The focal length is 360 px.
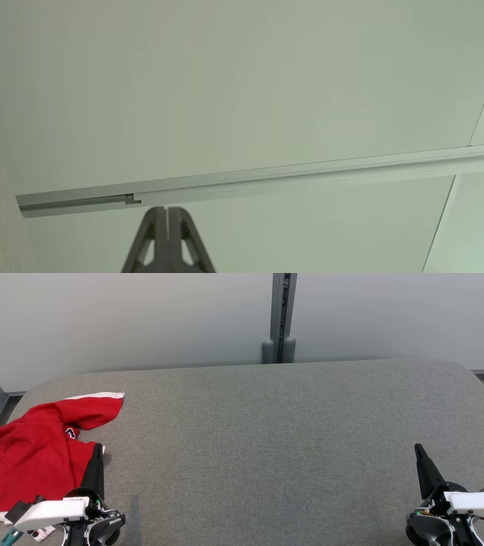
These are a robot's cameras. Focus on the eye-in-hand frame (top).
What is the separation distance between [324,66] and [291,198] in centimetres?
29.7

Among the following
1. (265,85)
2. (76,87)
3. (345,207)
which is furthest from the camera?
(345,207)

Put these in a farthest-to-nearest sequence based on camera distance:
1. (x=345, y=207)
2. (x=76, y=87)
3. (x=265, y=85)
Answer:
(x=345, y=207)
(x=265, y=85)
(x=76, y=87)

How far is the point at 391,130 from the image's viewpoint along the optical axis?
833 millimetres

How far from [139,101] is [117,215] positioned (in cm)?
27.3

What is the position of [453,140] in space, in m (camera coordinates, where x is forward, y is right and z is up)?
(0.883, 0.460, -0.013)

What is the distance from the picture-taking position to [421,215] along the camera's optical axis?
0.972 m

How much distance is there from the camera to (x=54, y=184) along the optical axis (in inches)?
27.02

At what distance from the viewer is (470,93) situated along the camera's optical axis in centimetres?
84.1

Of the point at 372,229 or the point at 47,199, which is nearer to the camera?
the point at 47,199

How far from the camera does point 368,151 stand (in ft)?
2.764

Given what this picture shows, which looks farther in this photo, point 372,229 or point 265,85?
point 372,229

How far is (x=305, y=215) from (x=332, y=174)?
0.388 ft

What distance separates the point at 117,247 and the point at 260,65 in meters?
0.511

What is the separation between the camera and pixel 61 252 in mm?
757

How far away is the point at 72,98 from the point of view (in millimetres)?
630

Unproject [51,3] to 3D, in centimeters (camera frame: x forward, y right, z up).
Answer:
(56.6, -30.5, 21.7)

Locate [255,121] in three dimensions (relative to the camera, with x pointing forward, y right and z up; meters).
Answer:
(0.744, 0.024, 0.031)

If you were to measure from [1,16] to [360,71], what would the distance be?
25.45 inches

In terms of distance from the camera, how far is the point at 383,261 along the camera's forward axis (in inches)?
39.78

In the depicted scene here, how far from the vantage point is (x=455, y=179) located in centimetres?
93.2

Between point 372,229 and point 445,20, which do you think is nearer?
point 445,20

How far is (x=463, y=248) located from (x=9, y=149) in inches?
45.56
